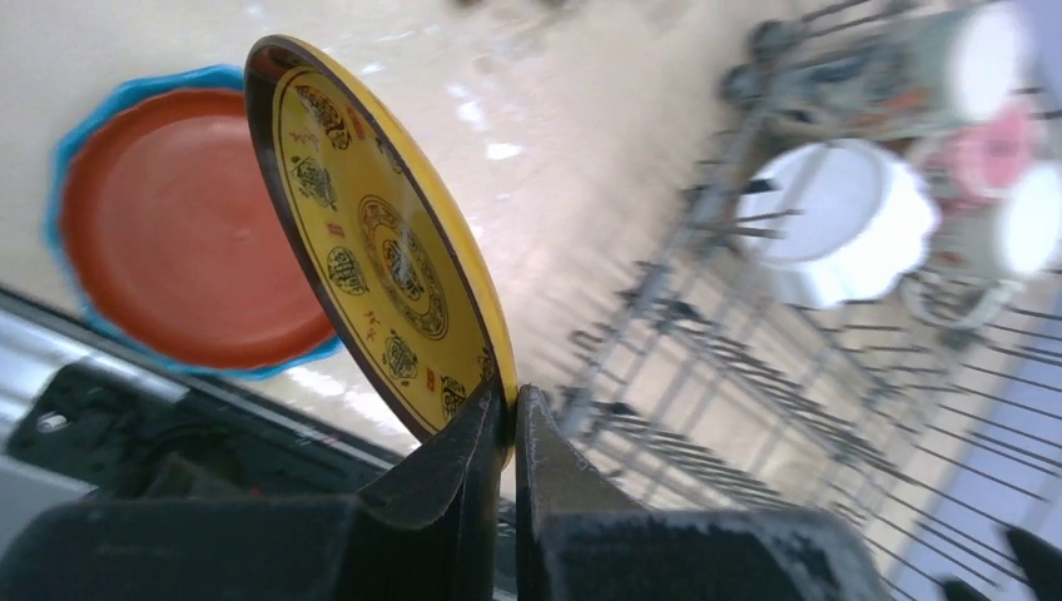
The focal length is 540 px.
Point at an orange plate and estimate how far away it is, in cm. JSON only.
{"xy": [182, 259], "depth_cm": 34.2}
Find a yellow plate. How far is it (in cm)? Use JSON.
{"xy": [381, 238], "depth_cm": 17.5}
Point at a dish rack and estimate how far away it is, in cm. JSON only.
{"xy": [754, 403], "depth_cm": 57.3}
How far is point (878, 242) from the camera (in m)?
0.373
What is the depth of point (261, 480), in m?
0.392
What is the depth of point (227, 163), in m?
0.341
